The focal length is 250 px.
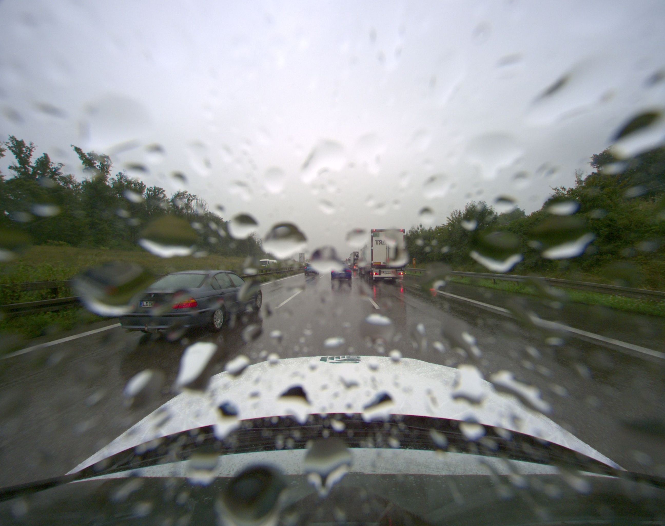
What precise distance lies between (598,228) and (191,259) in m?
69.5

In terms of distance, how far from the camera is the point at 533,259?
629 inches

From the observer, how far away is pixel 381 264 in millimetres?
18938

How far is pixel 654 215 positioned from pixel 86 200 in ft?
264

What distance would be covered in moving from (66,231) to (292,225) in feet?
127

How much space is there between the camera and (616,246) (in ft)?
40.8

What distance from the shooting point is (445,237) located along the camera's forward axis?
99.2 ft

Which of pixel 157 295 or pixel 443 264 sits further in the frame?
pixel 443 264

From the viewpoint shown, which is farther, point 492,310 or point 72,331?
point 492,310

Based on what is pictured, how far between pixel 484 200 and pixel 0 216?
205 feet

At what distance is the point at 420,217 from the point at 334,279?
815 cm

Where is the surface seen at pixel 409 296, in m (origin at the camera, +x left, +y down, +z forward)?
(-5.44, 2.57, 18.74)

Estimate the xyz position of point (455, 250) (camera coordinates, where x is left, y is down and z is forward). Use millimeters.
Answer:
(-12854, -1144, 27010)

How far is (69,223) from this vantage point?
43546 millimetres

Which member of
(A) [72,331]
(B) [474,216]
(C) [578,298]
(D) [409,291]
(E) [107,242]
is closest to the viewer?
(A) [72,331]

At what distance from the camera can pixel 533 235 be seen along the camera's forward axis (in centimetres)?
1595

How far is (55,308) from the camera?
20.4ft

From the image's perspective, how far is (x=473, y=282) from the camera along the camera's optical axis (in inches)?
654

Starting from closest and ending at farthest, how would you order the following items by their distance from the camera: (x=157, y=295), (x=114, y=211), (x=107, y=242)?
(x=157, y=295) < (x=107, y=242) < (x=114, y=211)

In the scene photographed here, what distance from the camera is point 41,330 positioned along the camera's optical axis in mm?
5673

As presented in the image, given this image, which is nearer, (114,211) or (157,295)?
(157,295)

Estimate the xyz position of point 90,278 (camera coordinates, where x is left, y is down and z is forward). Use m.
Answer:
(7.39, 0.49, 7.45)

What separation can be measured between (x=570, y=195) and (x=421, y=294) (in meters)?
10.5
